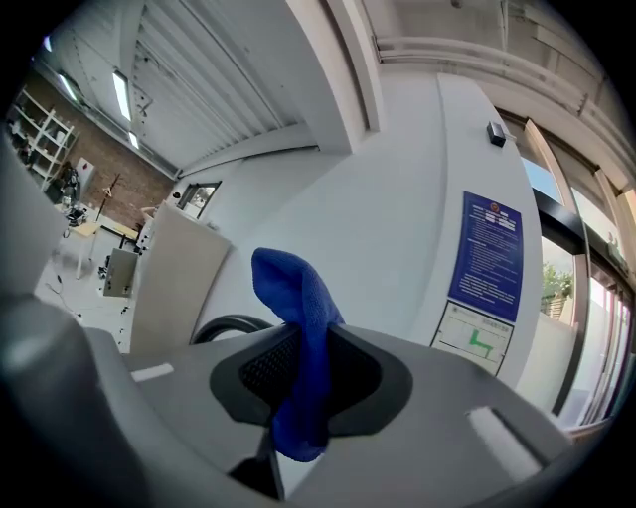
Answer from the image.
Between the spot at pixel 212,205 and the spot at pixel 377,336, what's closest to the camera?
the spot at pixel 377,336
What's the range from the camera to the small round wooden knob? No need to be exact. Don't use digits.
not in this picture
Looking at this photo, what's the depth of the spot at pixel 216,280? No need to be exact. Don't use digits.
ninety-one centimetres
